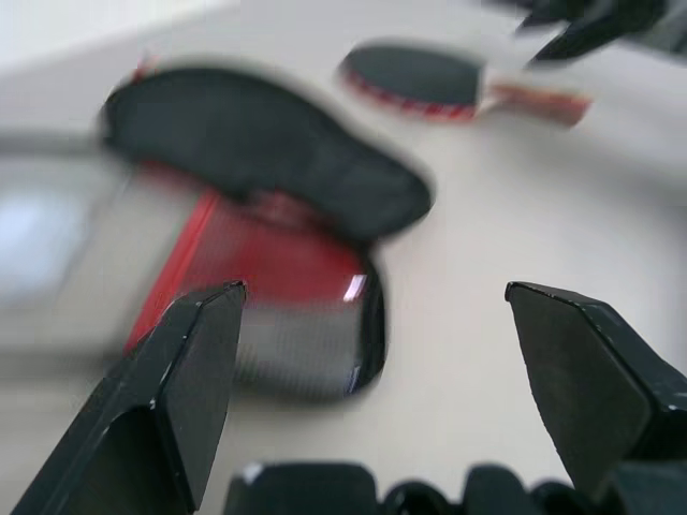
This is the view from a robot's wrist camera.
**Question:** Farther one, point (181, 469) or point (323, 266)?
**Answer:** point (323, 266)

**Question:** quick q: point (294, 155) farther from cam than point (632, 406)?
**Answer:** yes

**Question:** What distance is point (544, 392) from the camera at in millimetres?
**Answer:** 87mm

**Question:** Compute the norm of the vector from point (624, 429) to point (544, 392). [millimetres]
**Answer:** 23mm

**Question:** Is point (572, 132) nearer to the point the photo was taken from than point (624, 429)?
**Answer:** no

